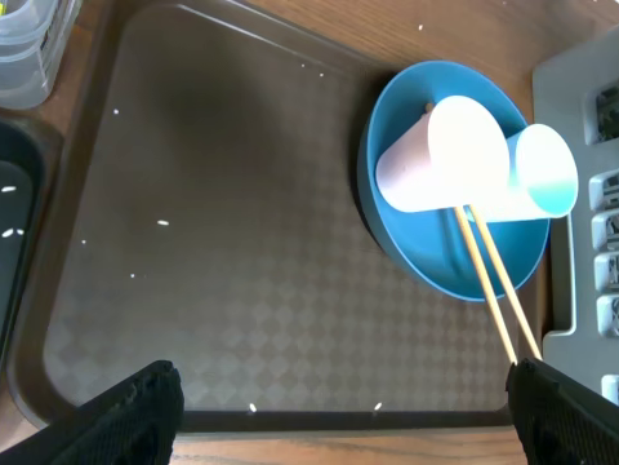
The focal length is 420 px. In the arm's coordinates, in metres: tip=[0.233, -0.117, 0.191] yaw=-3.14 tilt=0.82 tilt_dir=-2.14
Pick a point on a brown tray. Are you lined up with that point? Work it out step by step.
Brown tray: pixel (257, 292)
Spot straight below the gripper: (182, 341)
Offset right in the image ≈ 0.046 m
Offset up in the image ≈ 0.033 m
Image right, in the arm's axes = (cos(yaw), sin(yaw)) = (cos(-3.14), sin(-3.14)) = (-1.000, -0.002)
Image up, in the arm's axes = (-sin(yaw), cos(yaw)) = (0.002, -1.000)
Move = offset right × image right + offset up × image up = 0.046 × (-1.000, -0.002) + 0.033 × (0.002, -1.000) = (-0.046, -0.033) m
Goal = tip + move = (0.233, -0.117) + (-0.046, -0.033) = (0.187, -0.150) m
Distance to move = √((-0.046)² + (-0.033)²) = 0.057 m
Lined up (within 0.02 m)? 0.057 ≥ 0.02, so no
